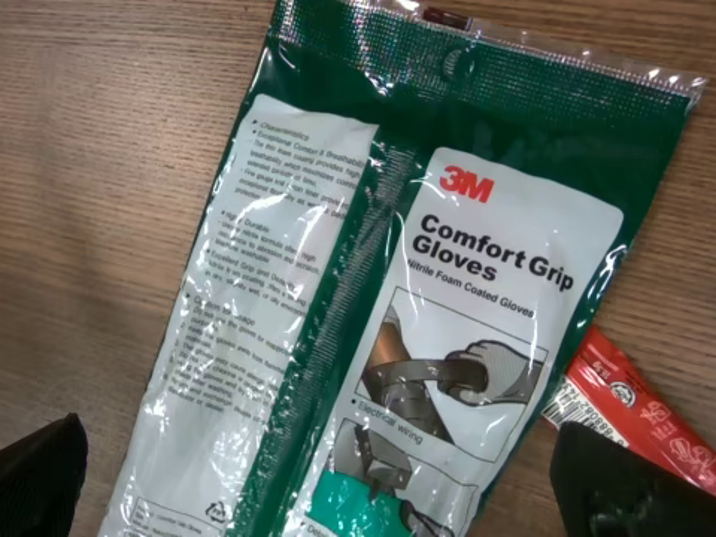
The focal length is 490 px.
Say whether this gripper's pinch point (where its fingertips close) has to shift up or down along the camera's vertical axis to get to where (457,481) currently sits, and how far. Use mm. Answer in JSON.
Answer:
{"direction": "down", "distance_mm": 31}

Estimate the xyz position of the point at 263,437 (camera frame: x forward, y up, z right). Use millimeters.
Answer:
(168, -60, -34)

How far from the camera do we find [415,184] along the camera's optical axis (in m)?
0.16

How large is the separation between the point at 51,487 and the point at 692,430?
178mm

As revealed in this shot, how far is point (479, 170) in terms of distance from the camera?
0.15 m

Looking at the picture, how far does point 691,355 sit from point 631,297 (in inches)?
0.98

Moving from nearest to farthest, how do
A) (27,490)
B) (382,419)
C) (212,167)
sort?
(27,490) → (382,419) → (212,167)

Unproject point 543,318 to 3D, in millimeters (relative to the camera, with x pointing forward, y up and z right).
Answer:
(150, -15, 56)

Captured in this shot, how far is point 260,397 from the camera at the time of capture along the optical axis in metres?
0.17

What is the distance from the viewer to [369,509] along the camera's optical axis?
158mm

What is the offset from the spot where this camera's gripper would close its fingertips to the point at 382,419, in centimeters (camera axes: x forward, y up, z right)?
(6.3, -1.4, 1.6)

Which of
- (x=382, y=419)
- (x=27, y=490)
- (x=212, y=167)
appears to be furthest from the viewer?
(x=212, y=167)

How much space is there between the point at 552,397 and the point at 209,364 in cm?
11.7

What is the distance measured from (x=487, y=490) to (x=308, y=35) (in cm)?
16.3

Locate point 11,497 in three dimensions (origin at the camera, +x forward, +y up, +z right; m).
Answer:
(0.069, -0.035, -0.052)

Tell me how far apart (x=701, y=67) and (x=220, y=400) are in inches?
7.55

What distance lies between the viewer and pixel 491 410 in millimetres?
150

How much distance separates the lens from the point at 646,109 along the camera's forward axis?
155mm

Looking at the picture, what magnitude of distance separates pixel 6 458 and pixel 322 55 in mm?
150

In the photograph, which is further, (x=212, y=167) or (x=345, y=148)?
(x=212, y=167)

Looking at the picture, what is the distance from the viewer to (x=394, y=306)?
0.514 feet

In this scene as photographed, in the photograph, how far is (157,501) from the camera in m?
0.18

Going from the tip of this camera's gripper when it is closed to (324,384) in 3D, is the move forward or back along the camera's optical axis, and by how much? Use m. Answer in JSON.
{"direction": "forward", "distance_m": 0.068}

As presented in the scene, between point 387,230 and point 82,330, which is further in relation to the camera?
point 82,330

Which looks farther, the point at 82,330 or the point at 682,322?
the point at 82,330

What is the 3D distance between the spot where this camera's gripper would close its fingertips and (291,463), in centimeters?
8.0

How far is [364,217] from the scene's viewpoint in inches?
6.30
